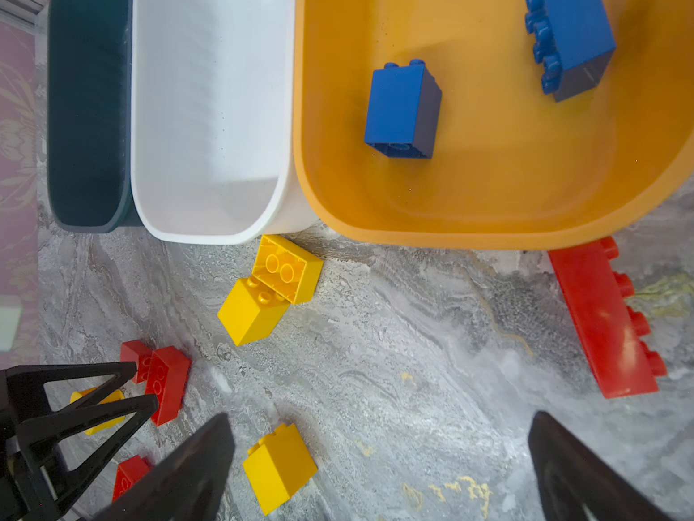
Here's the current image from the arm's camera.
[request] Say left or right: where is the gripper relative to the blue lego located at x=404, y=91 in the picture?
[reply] left
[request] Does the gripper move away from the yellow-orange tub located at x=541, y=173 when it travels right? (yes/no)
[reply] no
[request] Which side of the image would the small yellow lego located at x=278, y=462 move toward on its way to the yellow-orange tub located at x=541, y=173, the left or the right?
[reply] right
